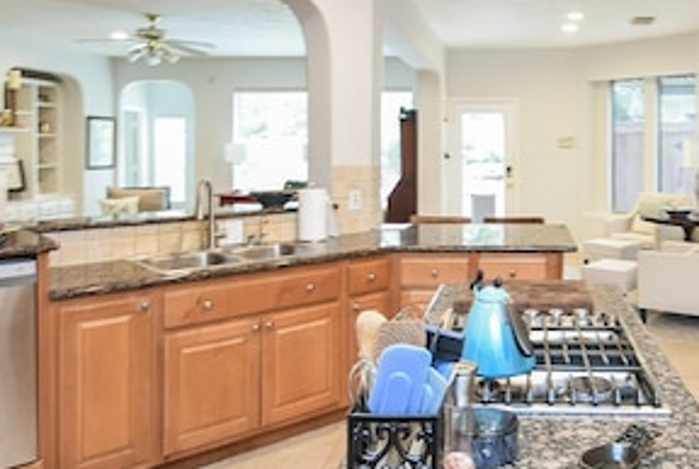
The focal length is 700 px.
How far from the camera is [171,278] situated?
127 inches

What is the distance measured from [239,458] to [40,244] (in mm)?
1313

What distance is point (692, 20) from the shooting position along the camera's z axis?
19.6 ft

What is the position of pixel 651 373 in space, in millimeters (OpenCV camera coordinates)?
(699, 322, 1562)

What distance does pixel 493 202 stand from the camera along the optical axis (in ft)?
29.0

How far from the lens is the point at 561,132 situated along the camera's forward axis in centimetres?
830

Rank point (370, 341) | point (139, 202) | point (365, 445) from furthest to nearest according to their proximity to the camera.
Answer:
point (139, 202), point (370, 341), point (365, 445)

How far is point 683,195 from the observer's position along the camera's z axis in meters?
6.78

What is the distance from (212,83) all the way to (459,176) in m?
3.61

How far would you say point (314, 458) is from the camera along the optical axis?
11.4ft

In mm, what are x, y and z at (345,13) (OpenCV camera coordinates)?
(-6, -1286, 4061)

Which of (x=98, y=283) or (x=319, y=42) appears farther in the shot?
(x=319, y=42)

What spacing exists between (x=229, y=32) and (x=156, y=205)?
2.07 metres

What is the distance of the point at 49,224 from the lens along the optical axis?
11.6 ft

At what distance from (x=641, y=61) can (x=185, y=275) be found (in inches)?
237

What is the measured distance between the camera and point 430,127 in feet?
25.7

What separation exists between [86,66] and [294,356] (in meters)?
7.06

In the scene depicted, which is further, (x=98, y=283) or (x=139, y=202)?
(x=139, y=202)

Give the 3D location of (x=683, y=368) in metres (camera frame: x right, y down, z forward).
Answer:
(2.13, 0.86, 4.28)

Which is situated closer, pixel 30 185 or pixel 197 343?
pixel 197 343

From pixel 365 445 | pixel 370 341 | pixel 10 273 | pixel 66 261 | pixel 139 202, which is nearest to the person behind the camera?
pixel 365 445

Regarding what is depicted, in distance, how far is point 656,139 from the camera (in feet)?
24.3

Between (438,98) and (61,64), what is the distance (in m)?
4.48
